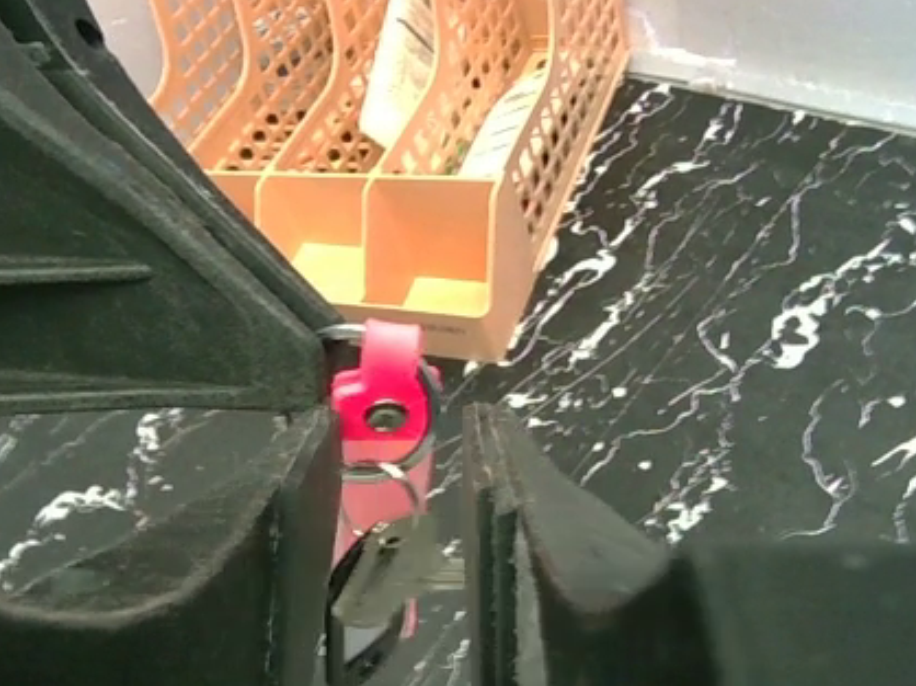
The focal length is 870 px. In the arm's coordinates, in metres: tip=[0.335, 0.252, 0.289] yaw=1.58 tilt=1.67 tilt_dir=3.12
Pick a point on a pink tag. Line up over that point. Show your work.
Pink tag: pixel (380, 395)
Where the gripper would land: (399, 418)
Offset right in the picture ≈ -0.002 m
Offset up in the picture ≈ 0.002 m
Picture right, in the arm's axes = (cos(yaw), sin(yaw)) = (cos(1.58), sin(1.58)) = (-0.009, 1.000)
Picture up, in the arm's axes = (-sin(yaw), cos(yaw)) = (-1.000, -0.009)
Move = offset right × picture right + offset up × picture up = -0.002 × (-0.009, 1.000) + 0.002 × (-1.000, -0.009) = (-0.002, -0.002) m
Goal = tip + move = (0.335, 0.252) + (-0.002, -0.002) = (0.333, 0.250) m
Distance to move = √((-0.002)² + (-0.002)²) = 0.003 m
Lined up already (within 0.02 m)? 0.003 < 0.02, so yes
